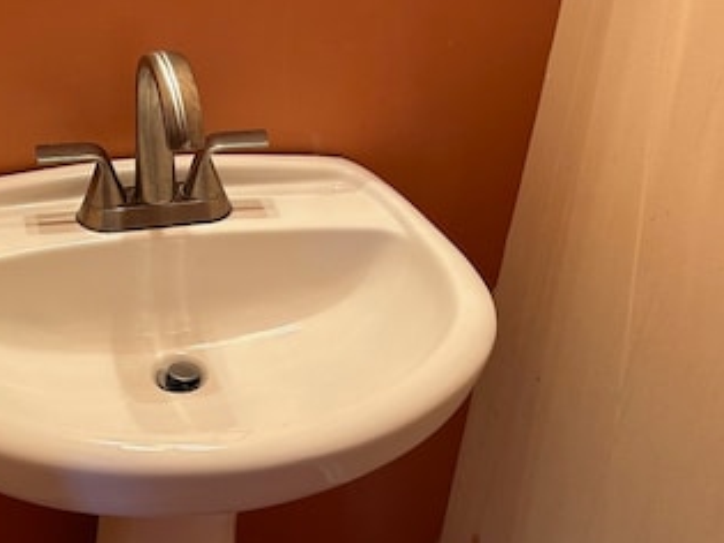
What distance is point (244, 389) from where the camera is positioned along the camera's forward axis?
1.09m

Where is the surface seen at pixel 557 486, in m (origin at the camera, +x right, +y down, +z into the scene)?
(0.22, 0.25, 1.29)

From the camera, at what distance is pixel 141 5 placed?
1065 mm

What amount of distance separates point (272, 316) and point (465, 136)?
0.31m

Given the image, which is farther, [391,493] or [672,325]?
[391,493]

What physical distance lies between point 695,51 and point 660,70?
5cm

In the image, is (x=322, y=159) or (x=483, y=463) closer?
(x=322, y=159)

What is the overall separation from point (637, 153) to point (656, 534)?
376mm

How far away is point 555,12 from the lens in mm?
1232

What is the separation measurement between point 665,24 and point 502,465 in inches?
23.9

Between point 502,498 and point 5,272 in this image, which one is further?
point 502,498

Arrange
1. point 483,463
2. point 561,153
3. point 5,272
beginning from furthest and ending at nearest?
point 483,463 > point 561,153 > point 5,272

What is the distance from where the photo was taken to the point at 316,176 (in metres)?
1.20

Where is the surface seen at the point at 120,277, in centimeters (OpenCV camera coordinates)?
(-24, 1, 108)

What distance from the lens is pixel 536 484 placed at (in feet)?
4.40

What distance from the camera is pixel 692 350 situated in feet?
3.42

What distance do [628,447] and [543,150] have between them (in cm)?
35

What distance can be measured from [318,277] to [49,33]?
0.36 metres

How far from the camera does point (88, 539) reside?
4.56ft

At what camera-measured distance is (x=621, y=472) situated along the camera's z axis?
1.16 meters

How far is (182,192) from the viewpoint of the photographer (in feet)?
3.59

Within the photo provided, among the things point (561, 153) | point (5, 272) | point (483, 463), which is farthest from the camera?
point (483, 463)

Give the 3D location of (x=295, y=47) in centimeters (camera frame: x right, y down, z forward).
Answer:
(-7, -23, 114)
